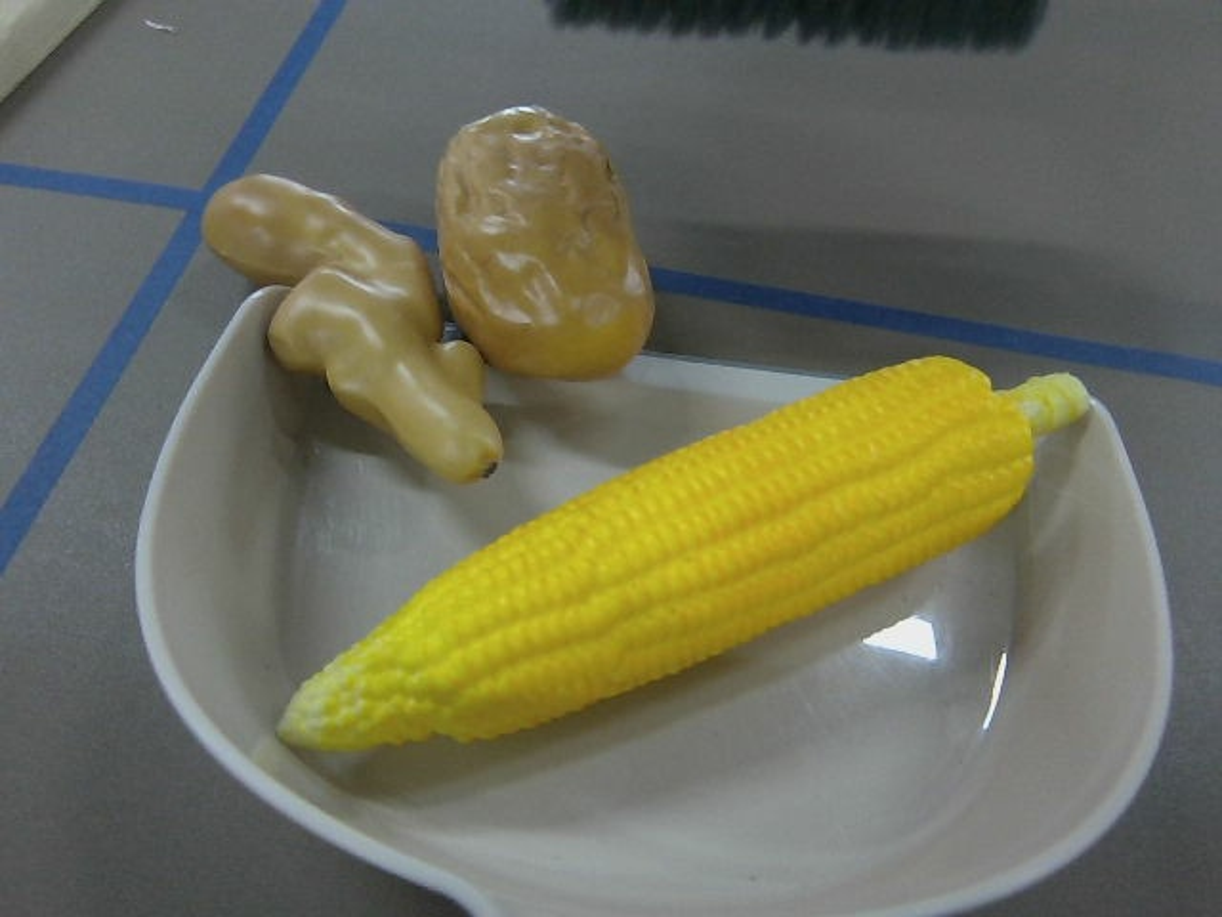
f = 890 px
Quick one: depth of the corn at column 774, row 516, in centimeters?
19.3
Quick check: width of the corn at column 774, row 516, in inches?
1.8
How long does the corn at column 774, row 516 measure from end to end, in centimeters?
21.1
